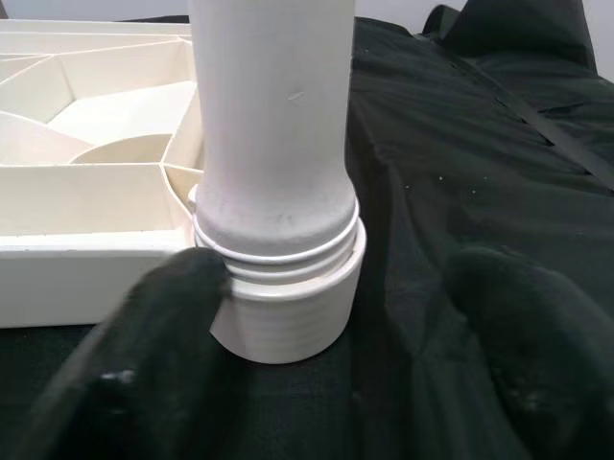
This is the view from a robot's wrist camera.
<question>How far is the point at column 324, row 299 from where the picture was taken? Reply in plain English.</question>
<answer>It's 101 mm away.</answer>
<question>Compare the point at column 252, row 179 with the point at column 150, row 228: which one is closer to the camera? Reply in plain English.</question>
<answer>That's the point at column 252, row 179.</answer>
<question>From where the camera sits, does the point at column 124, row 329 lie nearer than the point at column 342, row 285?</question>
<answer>Yes</answer>
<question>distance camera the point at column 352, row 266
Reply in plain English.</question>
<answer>Looks like 103 mm.</answer>
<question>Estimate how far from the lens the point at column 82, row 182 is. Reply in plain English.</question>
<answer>Maybe 126 mm.</answer>
